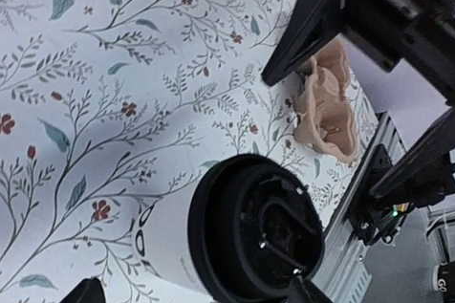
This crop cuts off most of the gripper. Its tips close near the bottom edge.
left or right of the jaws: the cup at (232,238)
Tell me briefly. I'm going with right.
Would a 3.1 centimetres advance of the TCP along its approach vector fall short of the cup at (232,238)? yes
